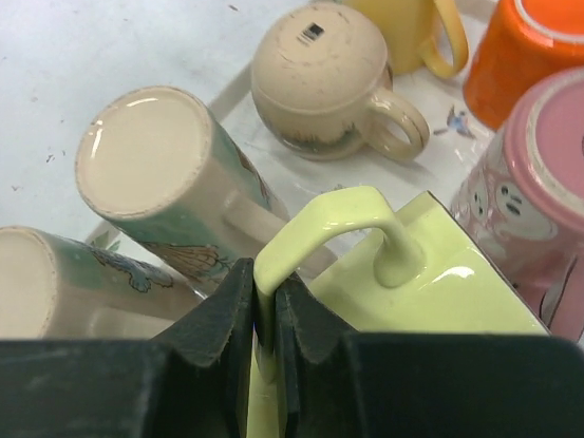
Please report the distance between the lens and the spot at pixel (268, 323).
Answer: 11.9 centimetres.
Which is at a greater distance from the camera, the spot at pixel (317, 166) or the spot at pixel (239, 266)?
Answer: The spot at pixel (317, 166).
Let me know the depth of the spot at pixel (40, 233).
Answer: 19.2 centimetres.
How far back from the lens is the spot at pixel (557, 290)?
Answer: 21.4 centimetres.
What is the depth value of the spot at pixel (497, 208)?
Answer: 21.1 centimetres.
